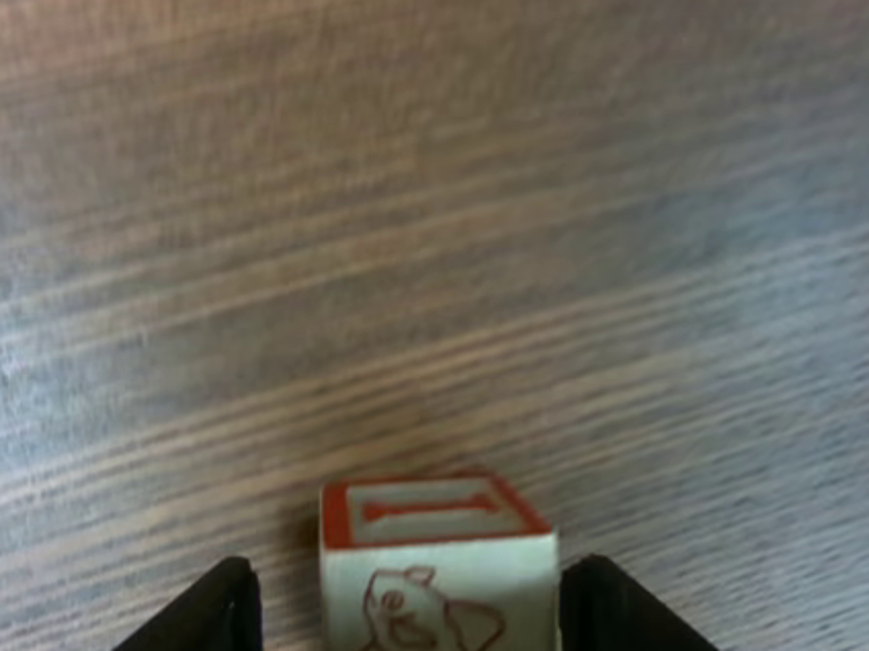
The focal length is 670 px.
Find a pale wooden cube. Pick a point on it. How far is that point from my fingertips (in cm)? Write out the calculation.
Where the fingertips would meet: pixel (415, 591), depth ≈ 9.5 cm
Pale wooden cube: pixel (435, 545), depth ≈ 8.0 cm
Ahead = object depth − fingertip depth = 8.0 − 9.5 = -1.5 cm
Right of the fingertips ≈ 0.3 cm
Down from the fingertips ≈ -1.1 cm
Distance = √(ahead² + right² + down²) = √((-1.5)² + 0.3² + (-1.1)²) = 1.9 cm
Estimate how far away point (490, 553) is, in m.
0.08
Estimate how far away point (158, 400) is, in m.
0.10
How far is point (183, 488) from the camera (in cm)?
10.5
